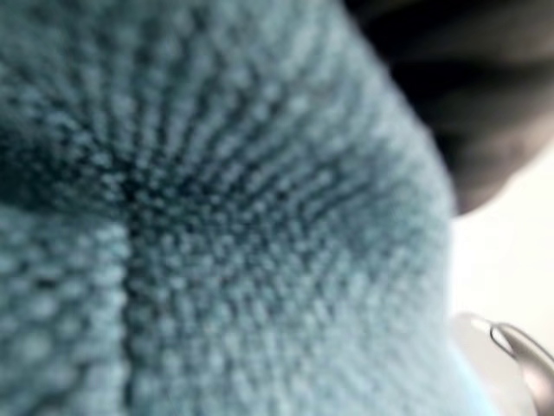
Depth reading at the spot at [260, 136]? 3.4cm
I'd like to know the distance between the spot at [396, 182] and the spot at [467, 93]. 4.1cm
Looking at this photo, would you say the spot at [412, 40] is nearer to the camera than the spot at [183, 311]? no
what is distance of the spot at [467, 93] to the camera 6.0cm
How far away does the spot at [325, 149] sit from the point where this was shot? 3.5cm
